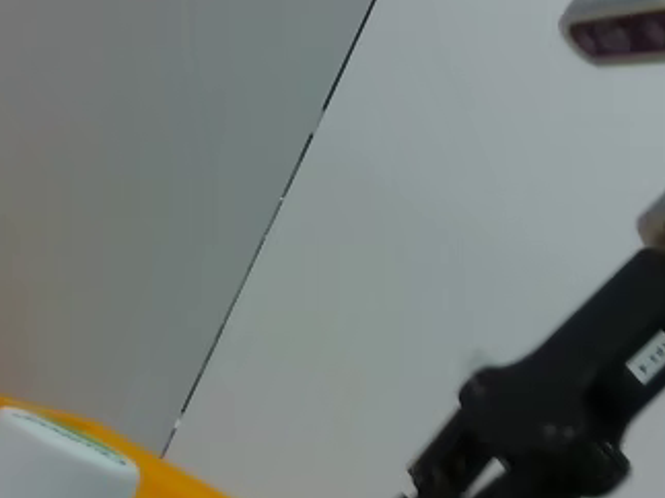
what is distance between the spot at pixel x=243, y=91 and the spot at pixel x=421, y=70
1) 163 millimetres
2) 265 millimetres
1
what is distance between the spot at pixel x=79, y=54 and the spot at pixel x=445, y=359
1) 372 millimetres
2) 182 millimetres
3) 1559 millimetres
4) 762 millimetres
1
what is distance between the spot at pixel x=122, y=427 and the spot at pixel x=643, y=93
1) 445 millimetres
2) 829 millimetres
1
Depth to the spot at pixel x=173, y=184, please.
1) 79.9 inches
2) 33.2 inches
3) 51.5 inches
2
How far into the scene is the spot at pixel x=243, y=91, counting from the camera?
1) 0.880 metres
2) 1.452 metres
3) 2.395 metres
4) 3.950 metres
1
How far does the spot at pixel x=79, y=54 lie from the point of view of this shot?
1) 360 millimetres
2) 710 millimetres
2
